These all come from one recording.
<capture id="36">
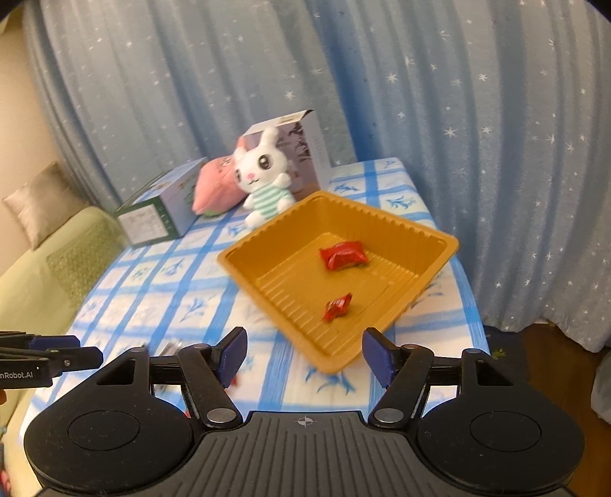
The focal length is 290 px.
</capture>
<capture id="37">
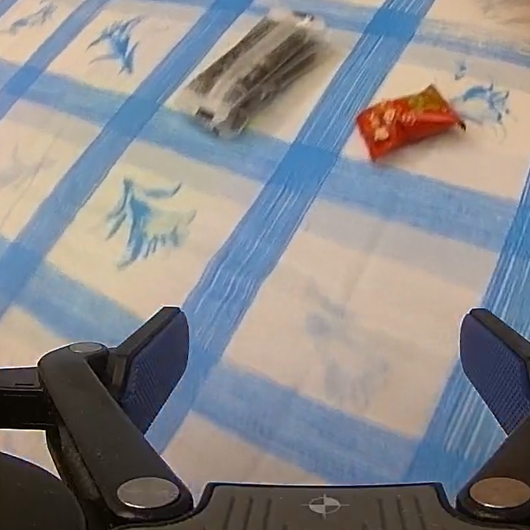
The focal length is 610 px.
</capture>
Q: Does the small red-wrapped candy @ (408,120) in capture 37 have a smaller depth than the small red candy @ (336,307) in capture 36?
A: Yes.
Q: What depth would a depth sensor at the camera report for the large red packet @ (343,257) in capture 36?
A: About 405 millimeters.
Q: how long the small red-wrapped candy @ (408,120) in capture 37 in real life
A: About 45 millimeters.
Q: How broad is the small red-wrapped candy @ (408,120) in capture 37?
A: About 23 millimeters.
